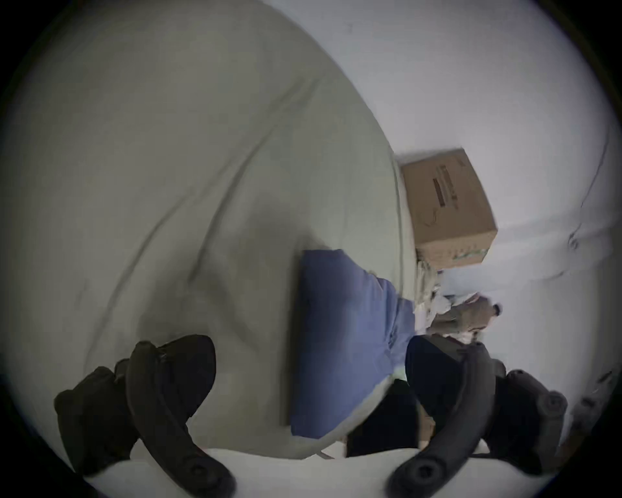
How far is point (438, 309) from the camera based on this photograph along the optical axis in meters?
0.855

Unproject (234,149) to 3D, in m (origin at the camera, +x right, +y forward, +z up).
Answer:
(-0.059, 0.119, 0.076)

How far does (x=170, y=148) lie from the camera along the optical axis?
0.265ft

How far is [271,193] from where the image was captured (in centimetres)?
14.3

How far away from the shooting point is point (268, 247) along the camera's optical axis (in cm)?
13.2

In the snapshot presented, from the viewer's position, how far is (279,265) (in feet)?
0.458

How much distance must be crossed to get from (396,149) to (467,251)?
76.6 cm

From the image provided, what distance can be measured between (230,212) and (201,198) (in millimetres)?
22

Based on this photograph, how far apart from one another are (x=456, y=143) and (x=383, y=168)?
0.829 metres

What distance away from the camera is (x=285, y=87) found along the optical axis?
187 mm

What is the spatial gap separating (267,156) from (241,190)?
4.8 centimetres

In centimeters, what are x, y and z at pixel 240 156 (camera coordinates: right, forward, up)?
(-5.4, 12.3, 7.1)

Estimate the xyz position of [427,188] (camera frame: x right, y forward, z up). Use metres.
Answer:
(0.699, 0.933, 0.371)

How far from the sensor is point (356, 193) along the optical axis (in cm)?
29.1

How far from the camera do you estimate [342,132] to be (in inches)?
11.87

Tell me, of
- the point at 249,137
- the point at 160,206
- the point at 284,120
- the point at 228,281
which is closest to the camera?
the point at 160,206

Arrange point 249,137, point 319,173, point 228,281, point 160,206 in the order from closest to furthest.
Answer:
point 160,206 < point 228,281 < point 249,137 < point 319,173

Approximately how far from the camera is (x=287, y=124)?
17.5cm

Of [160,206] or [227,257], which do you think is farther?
[227,257]

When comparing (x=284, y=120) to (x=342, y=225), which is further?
(x=342, y=225)

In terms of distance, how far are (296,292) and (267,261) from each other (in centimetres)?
3.8

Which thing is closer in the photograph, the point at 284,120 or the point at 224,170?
the point at 224,170

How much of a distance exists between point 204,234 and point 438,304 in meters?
1.146
